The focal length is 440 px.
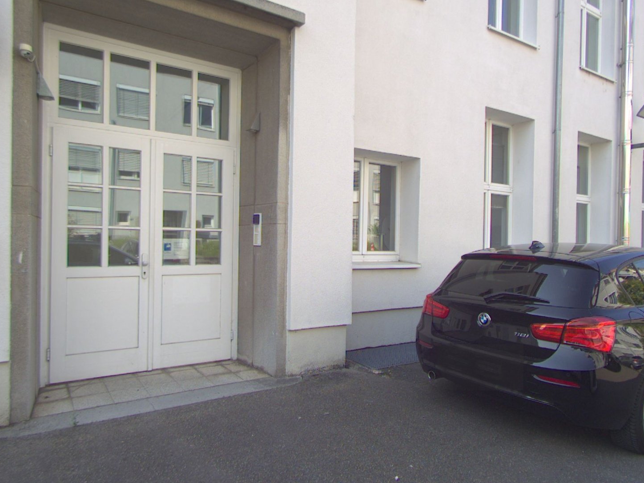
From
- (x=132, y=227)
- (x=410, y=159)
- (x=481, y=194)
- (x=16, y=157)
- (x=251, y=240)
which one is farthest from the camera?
(x=481, y=194)

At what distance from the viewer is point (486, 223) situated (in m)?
8.87

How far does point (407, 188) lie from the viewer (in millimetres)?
6399

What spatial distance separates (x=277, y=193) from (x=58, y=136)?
2.09 m

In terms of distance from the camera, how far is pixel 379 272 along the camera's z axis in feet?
19.4

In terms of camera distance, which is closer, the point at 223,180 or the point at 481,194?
the point at 223,180

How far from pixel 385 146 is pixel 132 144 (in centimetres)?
318

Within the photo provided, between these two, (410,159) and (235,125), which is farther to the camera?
(410,159)

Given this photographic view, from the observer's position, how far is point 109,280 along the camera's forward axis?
4.20 meters

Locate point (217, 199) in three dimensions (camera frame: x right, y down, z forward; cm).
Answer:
(-118, -46, 488)

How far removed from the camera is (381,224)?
23.1 ft

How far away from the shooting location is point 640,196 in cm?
1137

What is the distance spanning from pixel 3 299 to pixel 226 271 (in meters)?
2.23

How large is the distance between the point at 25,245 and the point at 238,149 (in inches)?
92.2

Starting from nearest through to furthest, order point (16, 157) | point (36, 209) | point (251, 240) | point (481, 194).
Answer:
point (16, 157) < point (36, 209) < point (251, 240) < point (481, 194)

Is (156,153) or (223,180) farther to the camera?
(223,180)

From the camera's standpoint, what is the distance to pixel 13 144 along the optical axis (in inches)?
122

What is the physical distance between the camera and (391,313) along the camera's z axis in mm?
6026

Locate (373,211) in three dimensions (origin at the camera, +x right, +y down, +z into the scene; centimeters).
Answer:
(82, -48, 721)

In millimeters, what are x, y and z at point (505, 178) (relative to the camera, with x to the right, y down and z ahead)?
(3315, -1096, 8141)

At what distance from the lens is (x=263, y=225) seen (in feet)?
14.9

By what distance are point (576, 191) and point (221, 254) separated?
848 centimetres

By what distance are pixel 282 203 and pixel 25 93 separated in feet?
7.87
